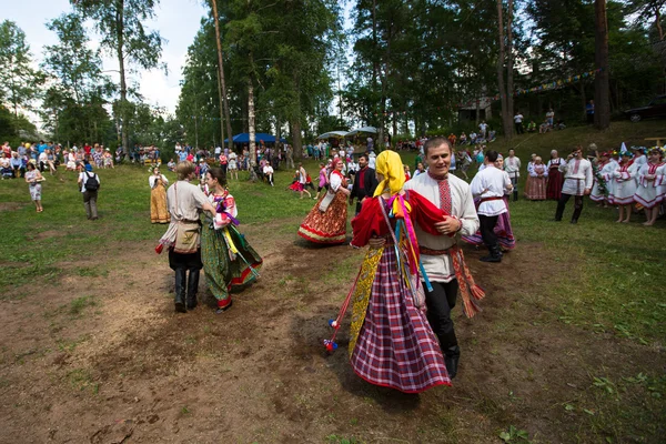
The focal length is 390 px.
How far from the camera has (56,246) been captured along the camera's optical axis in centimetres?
897

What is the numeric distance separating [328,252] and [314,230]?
22.4 inches

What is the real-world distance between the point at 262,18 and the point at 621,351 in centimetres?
2059

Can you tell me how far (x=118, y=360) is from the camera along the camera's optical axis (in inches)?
153

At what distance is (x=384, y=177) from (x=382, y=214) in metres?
0.29

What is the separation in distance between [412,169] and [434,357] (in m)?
21.2

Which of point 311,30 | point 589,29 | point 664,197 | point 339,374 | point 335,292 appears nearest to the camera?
point 339,374

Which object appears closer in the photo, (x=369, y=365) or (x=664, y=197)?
(x=369, y=365)

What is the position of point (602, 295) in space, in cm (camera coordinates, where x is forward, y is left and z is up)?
(489, -335, -92)

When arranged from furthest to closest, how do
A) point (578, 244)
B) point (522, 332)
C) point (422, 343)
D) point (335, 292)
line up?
point (578, 244)
point (335, 292)
point (522, 332)
point (422, 343)

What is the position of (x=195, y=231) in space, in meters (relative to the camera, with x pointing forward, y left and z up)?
(4.86, 1.70, -0.12)

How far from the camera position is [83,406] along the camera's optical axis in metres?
3.18

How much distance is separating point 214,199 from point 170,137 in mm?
80507

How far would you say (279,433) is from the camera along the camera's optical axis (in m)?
2.74

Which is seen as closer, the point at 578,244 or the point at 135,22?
the point at 578,244

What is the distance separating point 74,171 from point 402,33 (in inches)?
1017

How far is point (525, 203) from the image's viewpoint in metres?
13.3

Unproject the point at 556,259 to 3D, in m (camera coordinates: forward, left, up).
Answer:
(6.49, -3.70, -0.62)

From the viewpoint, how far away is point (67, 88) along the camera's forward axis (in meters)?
30.1

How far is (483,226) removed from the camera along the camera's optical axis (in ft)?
21.1

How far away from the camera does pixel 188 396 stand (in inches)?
127

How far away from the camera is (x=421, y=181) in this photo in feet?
10.2

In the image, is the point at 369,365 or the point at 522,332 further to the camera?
the point at 522,332
